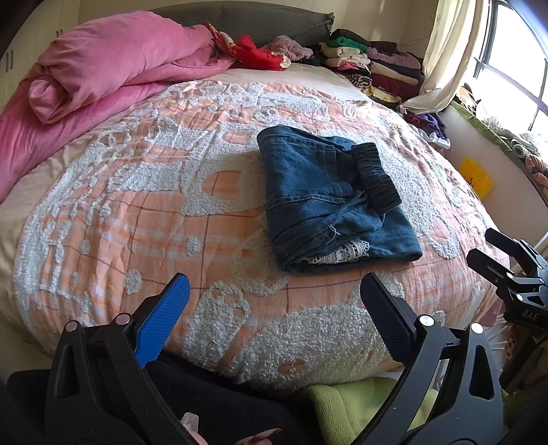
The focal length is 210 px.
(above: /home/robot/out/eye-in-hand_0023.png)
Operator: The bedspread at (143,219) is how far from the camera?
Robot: 19.7 centimeters
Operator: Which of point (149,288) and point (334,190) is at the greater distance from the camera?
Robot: point (334,190)
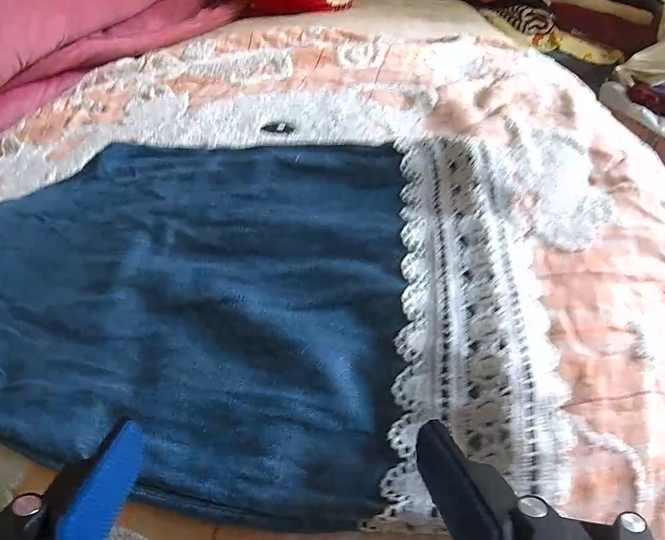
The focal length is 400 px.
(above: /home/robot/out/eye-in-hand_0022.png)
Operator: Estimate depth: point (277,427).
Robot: 14.0 centimeters
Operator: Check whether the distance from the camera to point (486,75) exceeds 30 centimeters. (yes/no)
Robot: yes
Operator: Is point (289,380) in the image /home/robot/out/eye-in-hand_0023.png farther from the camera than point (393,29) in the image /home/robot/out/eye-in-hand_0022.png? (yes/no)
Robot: no
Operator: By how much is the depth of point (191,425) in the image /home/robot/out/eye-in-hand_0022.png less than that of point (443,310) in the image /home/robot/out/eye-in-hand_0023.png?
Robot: 5.3 centimeters
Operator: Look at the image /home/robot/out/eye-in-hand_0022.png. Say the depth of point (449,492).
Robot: 8.2 centimeters
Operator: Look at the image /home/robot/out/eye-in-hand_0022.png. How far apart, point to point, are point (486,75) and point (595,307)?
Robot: 39.6 centimeters
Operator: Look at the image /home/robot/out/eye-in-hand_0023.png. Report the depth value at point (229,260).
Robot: 19.1 centimeters
